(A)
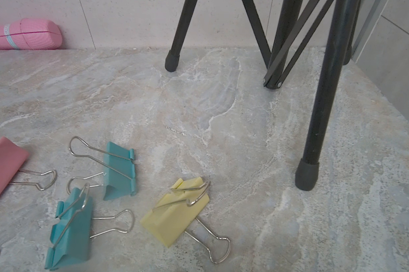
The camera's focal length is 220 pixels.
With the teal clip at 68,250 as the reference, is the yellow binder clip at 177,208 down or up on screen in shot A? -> up
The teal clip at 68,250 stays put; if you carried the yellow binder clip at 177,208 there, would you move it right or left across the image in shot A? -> left
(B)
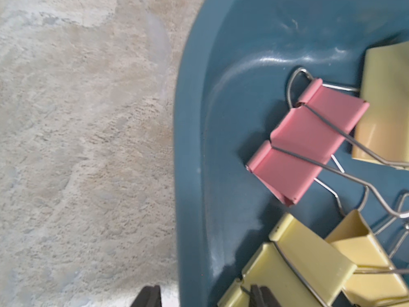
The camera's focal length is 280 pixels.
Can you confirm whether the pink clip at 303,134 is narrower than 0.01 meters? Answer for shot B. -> no
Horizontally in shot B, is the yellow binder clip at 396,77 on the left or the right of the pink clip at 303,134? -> right
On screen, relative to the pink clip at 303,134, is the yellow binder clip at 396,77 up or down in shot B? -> up
